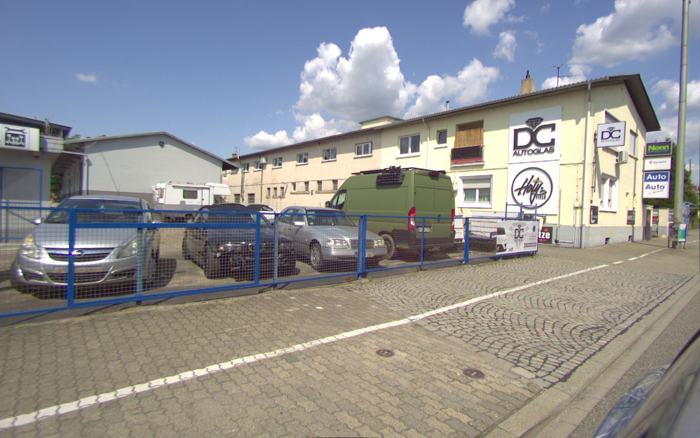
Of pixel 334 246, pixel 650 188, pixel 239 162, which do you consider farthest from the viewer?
pixel 239 162

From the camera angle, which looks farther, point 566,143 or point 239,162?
point 239,162

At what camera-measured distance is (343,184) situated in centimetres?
1215

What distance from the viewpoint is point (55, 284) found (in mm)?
4740

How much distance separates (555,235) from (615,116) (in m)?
6.91

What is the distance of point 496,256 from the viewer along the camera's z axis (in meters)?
11.9

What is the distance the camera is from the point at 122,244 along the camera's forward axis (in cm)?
535

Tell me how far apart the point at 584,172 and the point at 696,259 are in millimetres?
5072

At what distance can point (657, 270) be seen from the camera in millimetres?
10302

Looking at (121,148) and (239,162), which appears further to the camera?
(239,162)

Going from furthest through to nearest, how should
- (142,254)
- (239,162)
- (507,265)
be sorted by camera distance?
1. (239,162)
2. (507,265)
3. (142,254)

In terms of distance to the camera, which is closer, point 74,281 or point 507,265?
point 74,281

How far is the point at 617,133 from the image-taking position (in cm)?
1577

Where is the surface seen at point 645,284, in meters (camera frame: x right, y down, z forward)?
(6.72, 1.50, 8.11)

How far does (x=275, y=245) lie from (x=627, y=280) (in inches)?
319

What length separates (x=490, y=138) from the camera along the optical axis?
20.0 m

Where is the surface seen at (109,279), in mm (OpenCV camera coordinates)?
(-3291, 863, 5041)

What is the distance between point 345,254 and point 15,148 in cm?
1021

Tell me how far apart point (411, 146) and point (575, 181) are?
403 inches

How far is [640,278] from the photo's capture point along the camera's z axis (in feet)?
28.9

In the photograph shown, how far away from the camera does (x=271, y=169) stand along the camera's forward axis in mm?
38600

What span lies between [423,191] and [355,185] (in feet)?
8.10

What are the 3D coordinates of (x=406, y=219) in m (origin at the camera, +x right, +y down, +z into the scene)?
(1.66, 0.12, 9.80)
